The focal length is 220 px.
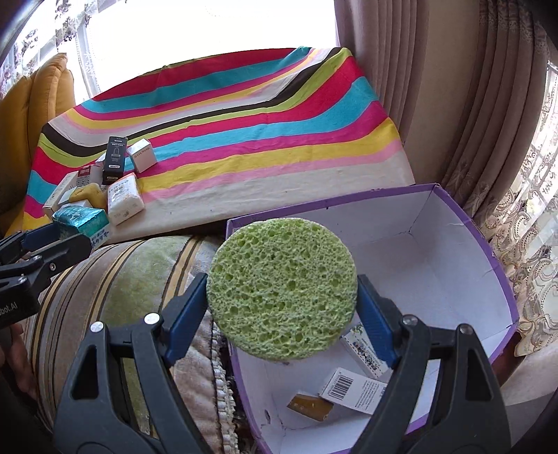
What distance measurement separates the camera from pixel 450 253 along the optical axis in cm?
24.7

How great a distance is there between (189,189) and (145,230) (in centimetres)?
8.1

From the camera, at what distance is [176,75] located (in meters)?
0.522

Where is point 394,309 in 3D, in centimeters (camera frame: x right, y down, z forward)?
(4.7, 3.8, 7.5)

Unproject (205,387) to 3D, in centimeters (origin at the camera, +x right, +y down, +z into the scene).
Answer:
(-4.9, 11.0, 10.0)

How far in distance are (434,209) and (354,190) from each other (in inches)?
5.61

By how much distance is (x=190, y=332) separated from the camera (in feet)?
0.255

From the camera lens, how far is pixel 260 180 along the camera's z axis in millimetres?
272

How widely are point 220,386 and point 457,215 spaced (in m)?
0.332

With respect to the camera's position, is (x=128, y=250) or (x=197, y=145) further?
(x=197, y=145)

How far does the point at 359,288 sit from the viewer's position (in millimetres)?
96

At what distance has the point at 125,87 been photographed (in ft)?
1.608

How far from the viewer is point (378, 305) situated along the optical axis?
0.259ft

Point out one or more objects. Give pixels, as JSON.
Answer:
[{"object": "purple-rimmed white cardboard box", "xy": [502, 279]}]

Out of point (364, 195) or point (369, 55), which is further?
point (369, 55)

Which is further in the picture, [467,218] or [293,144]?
[293,144]

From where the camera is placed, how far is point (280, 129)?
1.224 feet

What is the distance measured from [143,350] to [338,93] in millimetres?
466
